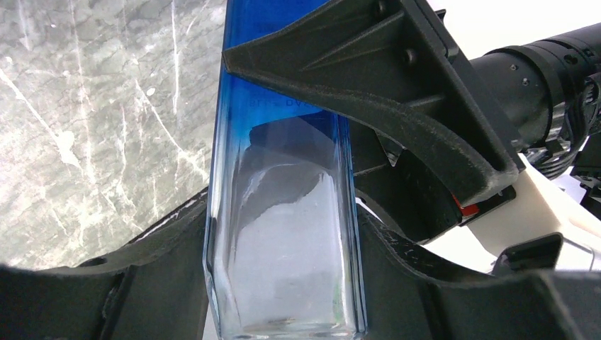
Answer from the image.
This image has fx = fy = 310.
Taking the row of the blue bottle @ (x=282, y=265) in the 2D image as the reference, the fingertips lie above it.
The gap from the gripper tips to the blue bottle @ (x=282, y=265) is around 1.6 in.
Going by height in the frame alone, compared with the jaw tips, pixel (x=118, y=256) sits lower.
